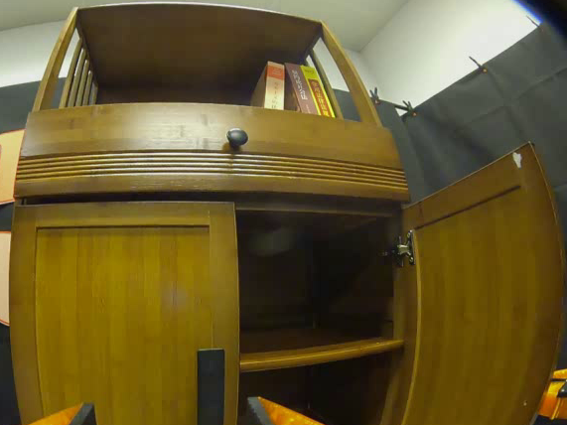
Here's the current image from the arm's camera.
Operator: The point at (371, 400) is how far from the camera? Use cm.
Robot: Roughly 46.1 cm.
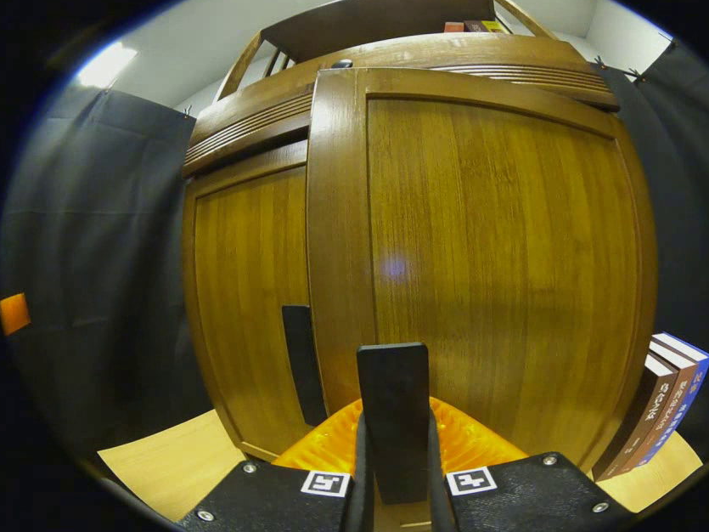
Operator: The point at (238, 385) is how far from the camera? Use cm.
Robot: Roughly 32.0 cm.
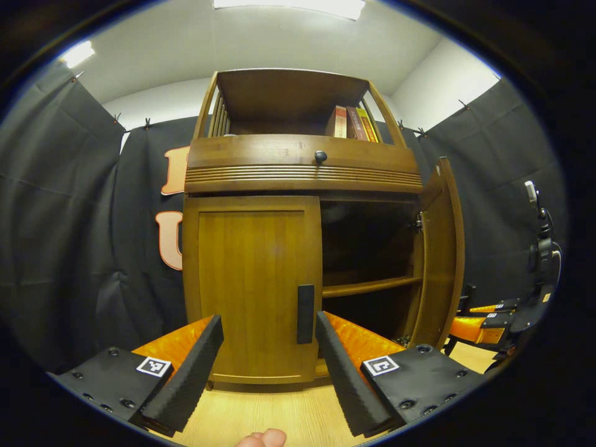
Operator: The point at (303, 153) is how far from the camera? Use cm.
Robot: Roughly 40.0 cm.
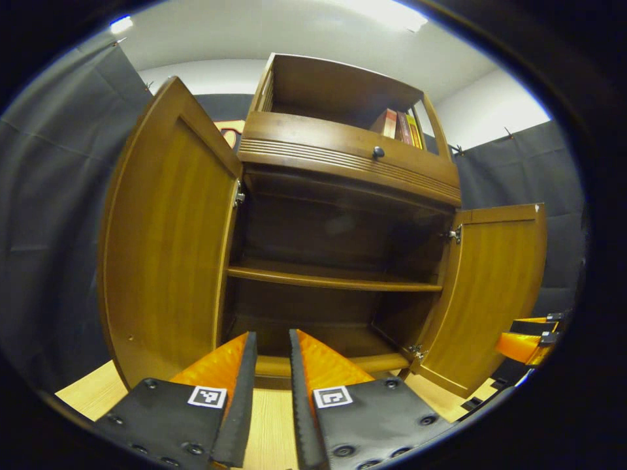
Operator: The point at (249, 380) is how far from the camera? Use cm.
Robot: Roughly 7.1 cm.
